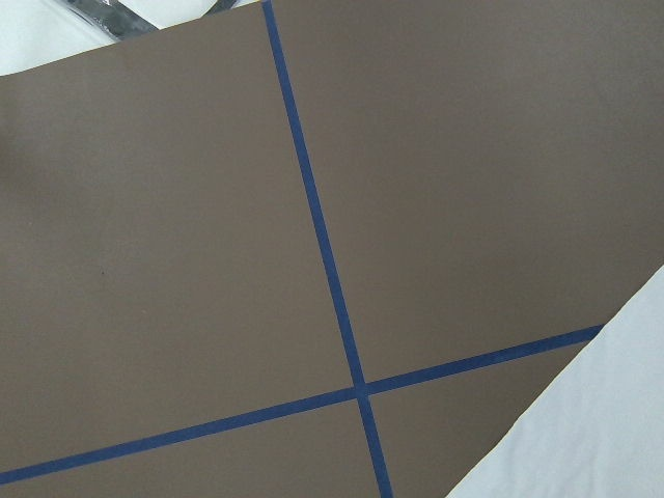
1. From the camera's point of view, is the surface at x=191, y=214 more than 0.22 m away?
yes
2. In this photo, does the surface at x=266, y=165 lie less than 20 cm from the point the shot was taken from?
no
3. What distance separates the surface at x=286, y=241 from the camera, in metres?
Roughly 0.446 m.
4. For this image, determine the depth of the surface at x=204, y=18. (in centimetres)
The camera is 50.4 cm from the surface at x=204, y=18.
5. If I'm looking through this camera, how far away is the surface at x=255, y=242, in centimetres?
44.9 cm, roughly.
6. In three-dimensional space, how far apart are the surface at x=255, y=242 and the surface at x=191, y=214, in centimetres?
It comes to 7.0 cm.
